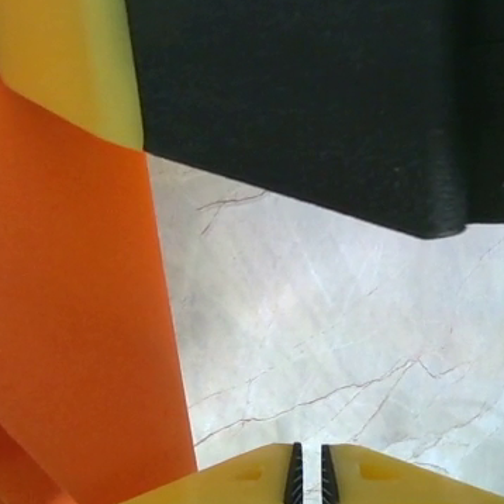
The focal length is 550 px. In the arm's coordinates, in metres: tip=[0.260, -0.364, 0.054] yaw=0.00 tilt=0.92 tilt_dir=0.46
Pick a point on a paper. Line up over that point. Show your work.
Paper: pixel (21, 318)
Spot straight below the gripper: (193, 425)
Error right in the picture ≈ -0.032 m
Error up in the picture ≈ 0.027 m
Picture right, in the arm's axes = (cos(yaw), sin(yaw)) = (cos(0.00), sin(0.00)) = (1.000, 0.000)
Picture up, in the arm's axes = (-sin(yaw), cos(yaw)) = (0.000, 1.000)
Move = error right * picture right + error up * picture up = -0.032 * (1.000, 0.000) + 0.027 * (0.000, 1.000) = (-0.032, 0.027) m
Target = tip + move = (0.260, -0.364) + (-0.032, 0.027) = (0.228, -0.337) m
Length of the move = sqrt((-0.032)^2 + 0.027^2) = 0.042 m
Lined up already (within 0.02 m)? 0.042 >= 0.02, so no
